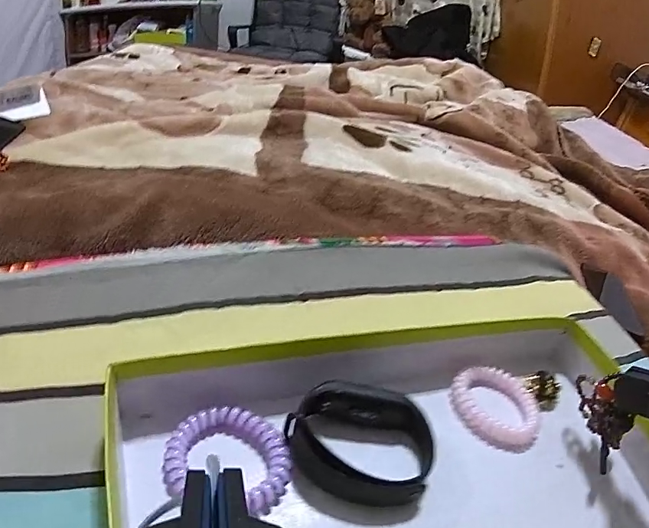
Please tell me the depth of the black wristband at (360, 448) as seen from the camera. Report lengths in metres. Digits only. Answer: 0.198
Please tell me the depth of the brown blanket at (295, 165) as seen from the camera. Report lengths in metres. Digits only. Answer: 0.669
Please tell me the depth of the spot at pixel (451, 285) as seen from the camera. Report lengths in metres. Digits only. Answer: 0.336
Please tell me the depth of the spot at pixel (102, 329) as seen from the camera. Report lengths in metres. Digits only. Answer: 0.233
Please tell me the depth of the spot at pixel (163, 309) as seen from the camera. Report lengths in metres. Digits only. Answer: 0.254
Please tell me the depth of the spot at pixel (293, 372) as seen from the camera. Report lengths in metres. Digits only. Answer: 0.208
